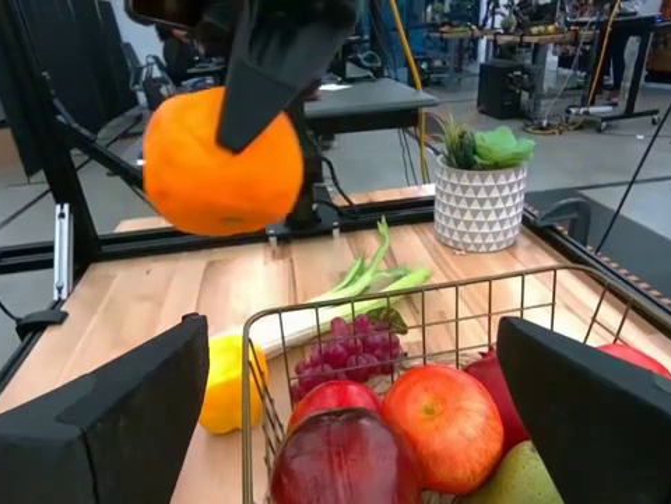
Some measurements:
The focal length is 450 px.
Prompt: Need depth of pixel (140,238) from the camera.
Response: approx. 30.3 in

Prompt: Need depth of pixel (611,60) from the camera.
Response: approx. 174.9 in

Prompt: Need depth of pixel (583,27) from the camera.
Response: approx. 169.0 in

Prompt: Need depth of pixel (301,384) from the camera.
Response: approx. 16.4 in

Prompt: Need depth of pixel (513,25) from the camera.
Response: approx. 187.2 in

